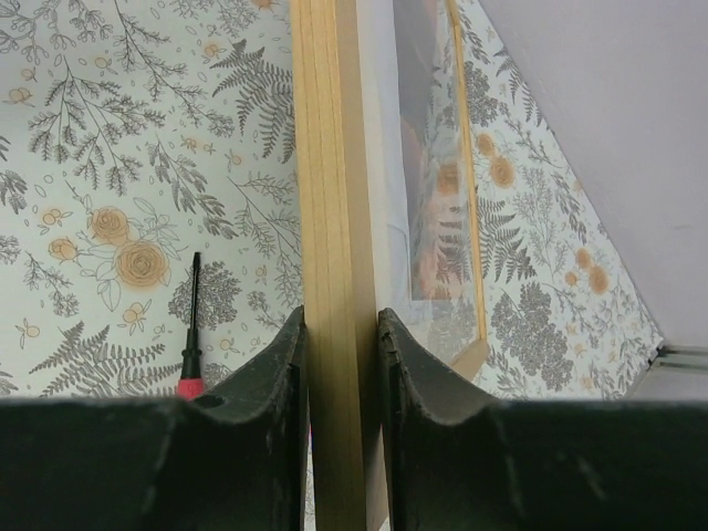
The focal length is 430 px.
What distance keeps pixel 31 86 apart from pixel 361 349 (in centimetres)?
37.6

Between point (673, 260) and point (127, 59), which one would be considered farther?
point (673, 260)

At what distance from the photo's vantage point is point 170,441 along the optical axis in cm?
3.7

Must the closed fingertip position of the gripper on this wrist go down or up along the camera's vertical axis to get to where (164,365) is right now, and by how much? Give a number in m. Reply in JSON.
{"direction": "down", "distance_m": 0.065}

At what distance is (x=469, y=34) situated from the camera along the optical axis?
0.550m

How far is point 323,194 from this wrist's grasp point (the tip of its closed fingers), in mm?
45

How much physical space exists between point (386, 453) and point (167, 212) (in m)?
0.321

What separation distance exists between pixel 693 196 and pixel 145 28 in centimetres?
63.4

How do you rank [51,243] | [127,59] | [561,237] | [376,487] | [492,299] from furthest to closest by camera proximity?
[561,237]
[492,299]
[127,59]
[51,243]
[376,487]

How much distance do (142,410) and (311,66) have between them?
12.0 cm

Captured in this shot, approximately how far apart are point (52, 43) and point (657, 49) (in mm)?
594

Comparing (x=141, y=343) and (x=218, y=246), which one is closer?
(x=141, y=343)

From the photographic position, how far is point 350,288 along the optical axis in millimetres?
124

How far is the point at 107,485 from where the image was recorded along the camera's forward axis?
3.0cm

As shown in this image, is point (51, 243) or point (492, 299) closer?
point (51, 243)

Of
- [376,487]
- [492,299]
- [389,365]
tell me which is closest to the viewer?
[389,365]

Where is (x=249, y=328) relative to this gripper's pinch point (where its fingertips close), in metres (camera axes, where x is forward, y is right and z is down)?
(0.244, -0.091, 0.038)

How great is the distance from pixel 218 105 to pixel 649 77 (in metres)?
0.477

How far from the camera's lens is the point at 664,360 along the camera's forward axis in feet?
2.179

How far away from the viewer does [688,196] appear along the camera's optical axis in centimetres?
53.0

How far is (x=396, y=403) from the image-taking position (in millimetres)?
95

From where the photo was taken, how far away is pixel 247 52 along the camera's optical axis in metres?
0.421

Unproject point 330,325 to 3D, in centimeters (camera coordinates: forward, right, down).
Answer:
(12.4, -0.6, 1.7)

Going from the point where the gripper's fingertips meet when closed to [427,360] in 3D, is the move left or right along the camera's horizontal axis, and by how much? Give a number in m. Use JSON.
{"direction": "right", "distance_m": 0.019}

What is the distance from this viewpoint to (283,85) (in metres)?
0.433

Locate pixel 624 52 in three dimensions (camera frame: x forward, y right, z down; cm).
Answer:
(49.3, 31.3, -24.6)

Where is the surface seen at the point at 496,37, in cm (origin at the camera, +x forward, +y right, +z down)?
(56.8, 19.0, -30.4)
